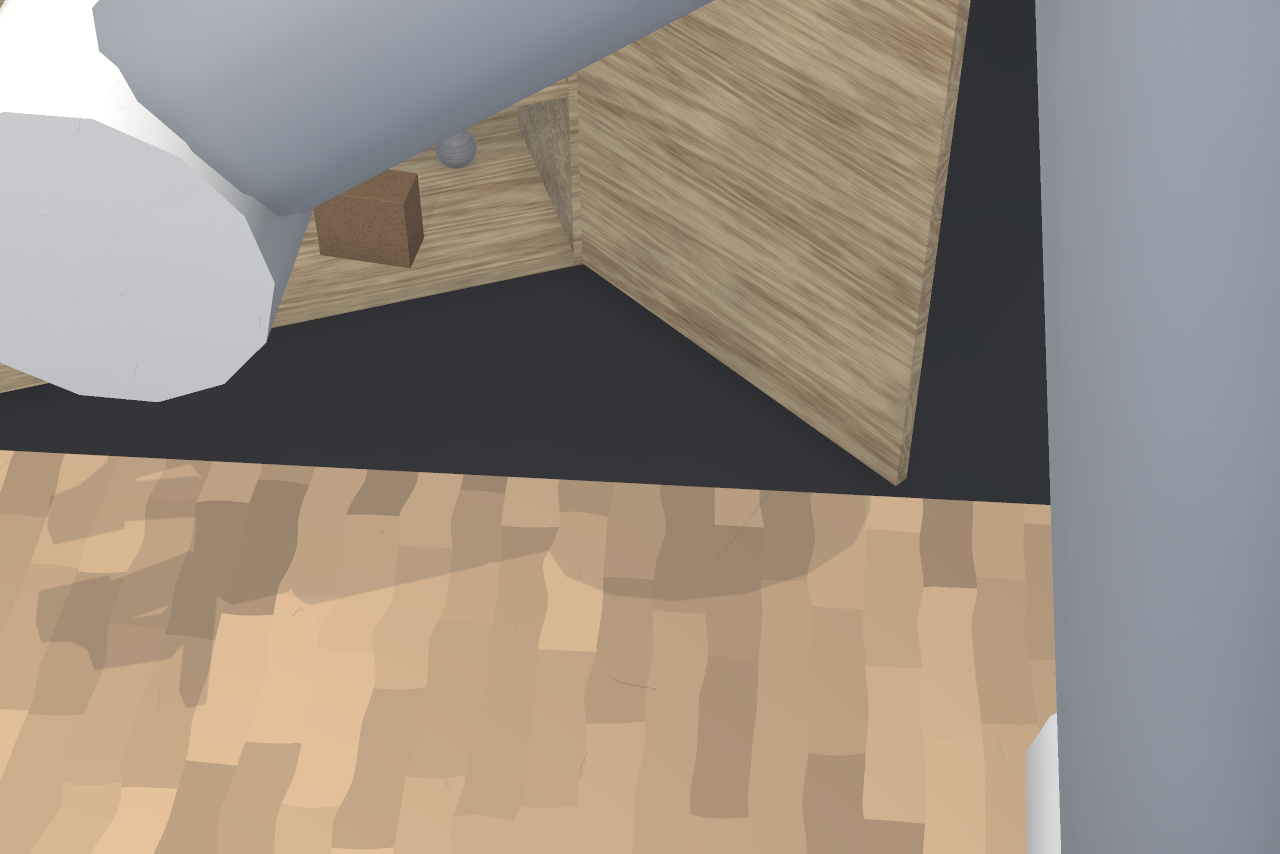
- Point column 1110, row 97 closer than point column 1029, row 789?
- Yes
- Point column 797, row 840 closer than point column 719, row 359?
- Yes
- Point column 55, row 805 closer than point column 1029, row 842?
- No
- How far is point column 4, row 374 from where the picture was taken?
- Approx. 1.881 m
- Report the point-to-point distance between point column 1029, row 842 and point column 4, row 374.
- Approx. 1.466 m
